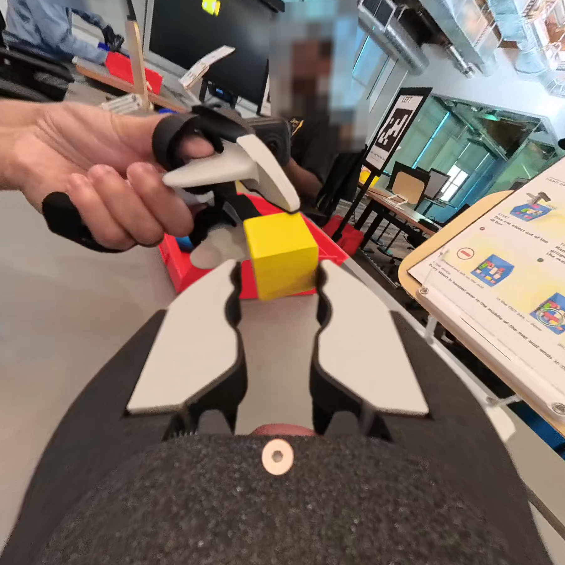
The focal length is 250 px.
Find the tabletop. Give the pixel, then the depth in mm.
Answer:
(45, 323), 255 mm

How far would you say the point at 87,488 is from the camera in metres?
0.05

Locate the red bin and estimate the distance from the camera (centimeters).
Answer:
[181, 267], 33.2 centimeters

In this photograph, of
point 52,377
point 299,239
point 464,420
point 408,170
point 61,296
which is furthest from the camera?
point 408,170

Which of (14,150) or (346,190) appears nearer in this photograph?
(14,150)

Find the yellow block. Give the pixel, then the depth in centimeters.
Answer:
(281, 254), 10.7 centimeters

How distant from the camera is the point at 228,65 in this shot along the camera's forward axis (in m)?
3.05

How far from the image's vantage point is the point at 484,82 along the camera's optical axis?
164.73 inches

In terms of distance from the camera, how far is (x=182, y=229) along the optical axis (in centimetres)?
18.0

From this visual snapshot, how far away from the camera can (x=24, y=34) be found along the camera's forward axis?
4.728ft

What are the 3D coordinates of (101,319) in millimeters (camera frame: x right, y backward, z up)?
(-203, -284, -41)

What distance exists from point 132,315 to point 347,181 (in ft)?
4.80

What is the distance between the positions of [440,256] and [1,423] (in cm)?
54.9

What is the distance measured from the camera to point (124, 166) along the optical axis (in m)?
0.17

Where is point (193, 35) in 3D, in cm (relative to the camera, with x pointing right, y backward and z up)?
(-97.8, -276.9, 273.3)

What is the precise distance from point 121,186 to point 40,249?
27.0 cm

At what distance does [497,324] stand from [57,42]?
2.50 m

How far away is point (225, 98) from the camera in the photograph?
3.27m

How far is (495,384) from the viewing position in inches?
50.14

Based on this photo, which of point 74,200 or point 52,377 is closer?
point 74,200
